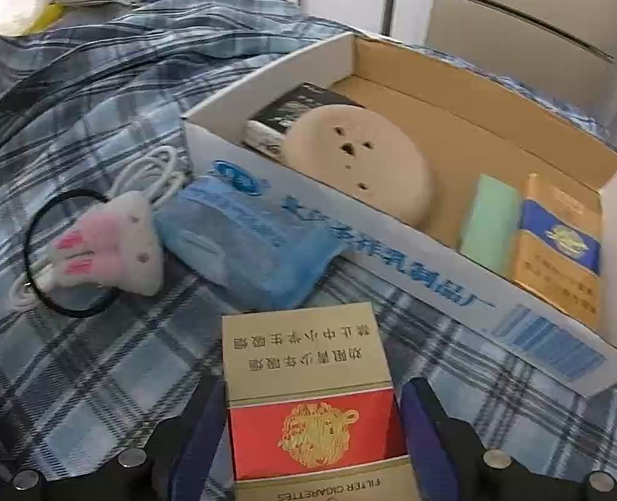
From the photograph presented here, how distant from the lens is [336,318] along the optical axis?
0.115 m

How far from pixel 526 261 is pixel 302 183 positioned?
0.341 ft

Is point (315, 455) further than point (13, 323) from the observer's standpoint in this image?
No

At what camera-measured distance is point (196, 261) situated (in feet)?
0.527

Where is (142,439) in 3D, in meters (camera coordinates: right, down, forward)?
(-0.063, 0.070, 0.121)

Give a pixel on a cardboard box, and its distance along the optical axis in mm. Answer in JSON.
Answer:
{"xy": [435, 270], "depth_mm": 145}

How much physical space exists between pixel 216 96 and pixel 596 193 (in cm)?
27.7

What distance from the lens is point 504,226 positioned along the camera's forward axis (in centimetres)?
18.6

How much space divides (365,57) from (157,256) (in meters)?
0.233

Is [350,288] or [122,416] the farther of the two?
[350,288]

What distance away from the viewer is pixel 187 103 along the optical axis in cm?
26.2

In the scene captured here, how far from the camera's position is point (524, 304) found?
0.127 m

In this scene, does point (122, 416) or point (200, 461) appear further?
point (122, 416)

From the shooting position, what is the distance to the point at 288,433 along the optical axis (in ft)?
0.306

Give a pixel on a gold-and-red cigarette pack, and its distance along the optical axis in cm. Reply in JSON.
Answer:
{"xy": [311, 431], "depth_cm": 9.4}

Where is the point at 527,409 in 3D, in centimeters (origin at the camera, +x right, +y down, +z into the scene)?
(9.5, 6.7, 13.4)

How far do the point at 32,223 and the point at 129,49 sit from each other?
21.2cm

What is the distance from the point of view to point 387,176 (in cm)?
18.5

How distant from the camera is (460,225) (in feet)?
0.641
